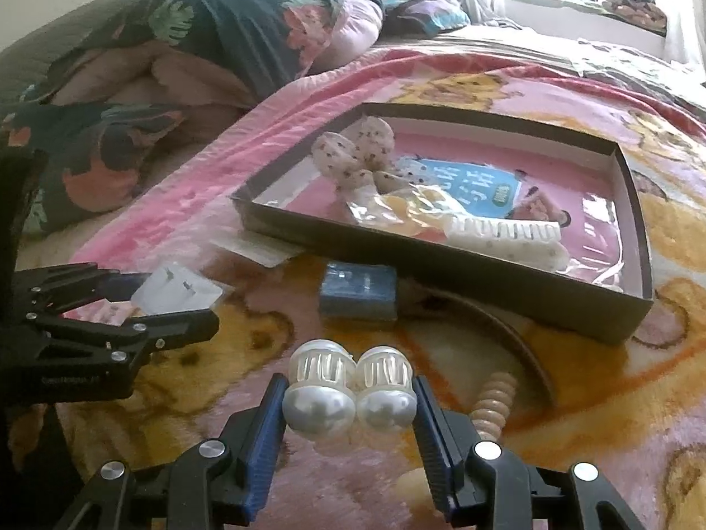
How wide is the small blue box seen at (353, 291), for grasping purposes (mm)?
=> Measured across, the small blue box seen at (353, 291) comes to 41 millimeters.
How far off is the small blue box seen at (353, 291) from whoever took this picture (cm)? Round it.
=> Measured from the camera, the small blue box seen at (353, 291) is 19 centimeters away.
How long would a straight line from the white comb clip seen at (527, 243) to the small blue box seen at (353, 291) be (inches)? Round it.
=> The Euclidean distance from the white comb clip seen at (527, 243) to the small blue box seen at (353, 291) measures 4 inches.
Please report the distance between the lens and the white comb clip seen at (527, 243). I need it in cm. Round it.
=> In camera coordinates, the white comb clip seen at (527, 243) has a depth of 17 centimeters.
